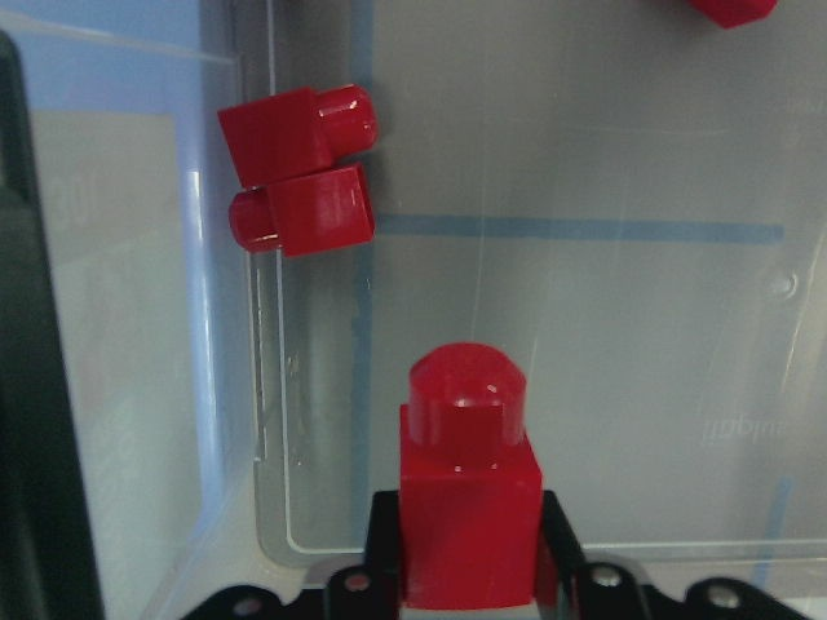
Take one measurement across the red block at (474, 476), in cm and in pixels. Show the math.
Real size ≈ 3.1 cm
Opposite edges: (401, 476), (540, 476)
Size in the image = 540 - 401 = 139 px
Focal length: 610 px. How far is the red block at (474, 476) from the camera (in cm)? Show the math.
Distance = focal length × real size / size in the image = 610 × 3.1 / 139 = 13.6 cm
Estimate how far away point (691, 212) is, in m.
0.319
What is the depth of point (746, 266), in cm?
33.1
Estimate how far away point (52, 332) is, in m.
0.140
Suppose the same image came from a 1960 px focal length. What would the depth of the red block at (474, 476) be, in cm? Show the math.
Distance = focal length × real size / size in the image = 1960 × 3.1 / 139 = 43.7 cm
